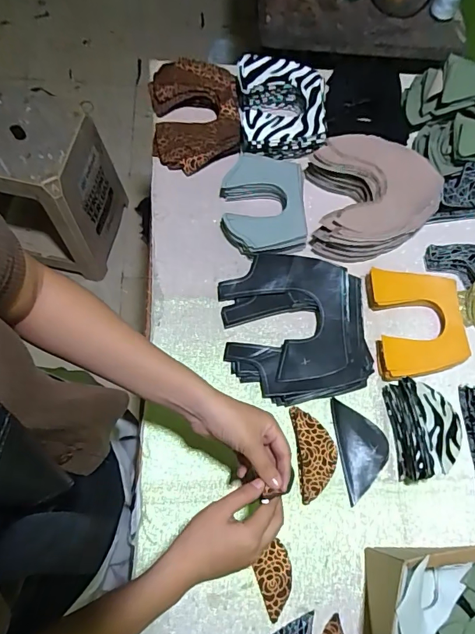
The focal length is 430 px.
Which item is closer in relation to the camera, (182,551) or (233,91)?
(182,551)

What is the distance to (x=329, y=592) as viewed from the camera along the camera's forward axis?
0.478 metres

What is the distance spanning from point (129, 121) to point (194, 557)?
1.678 meters

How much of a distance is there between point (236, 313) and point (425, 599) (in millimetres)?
407

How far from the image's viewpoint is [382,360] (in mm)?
574

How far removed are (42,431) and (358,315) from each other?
1.422 feet

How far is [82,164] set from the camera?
1.167 meters

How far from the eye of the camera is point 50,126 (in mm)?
1116

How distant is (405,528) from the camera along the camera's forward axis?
50.9 centimetres

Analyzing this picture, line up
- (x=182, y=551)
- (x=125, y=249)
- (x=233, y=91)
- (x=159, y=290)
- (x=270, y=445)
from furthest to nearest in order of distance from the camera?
(x=125, y=249) → (x=233, y=91) → (x=159, y=290) → (x=270, y=445) → (x=182, y=551)

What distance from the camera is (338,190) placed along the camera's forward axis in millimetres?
683

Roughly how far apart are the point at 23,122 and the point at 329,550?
45.51 inches

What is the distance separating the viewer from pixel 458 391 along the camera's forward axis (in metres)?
0.580

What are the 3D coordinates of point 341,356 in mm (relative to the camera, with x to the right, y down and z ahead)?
(137, 54, 563)

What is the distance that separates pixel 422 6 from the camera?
838 millimetres

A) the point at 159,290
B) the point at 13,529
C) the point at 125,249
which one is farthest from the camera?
the point at 125,249

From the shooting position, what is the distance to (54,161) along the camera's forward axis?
3.590 feet

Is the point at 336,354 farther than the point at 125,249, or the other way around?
the point at 125,249

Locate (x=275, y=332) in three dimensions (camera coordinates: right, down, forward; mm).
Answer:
(54, 24, 610)

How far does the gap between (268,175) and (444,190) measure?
26.0cm

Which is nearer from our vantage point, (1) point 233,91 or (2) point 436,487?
(2) point 436,487

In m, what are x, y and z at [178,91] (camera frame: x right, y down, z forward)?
(-0.092, -0.347, 0.715)

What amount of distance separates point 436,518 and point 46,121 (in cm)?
119.2
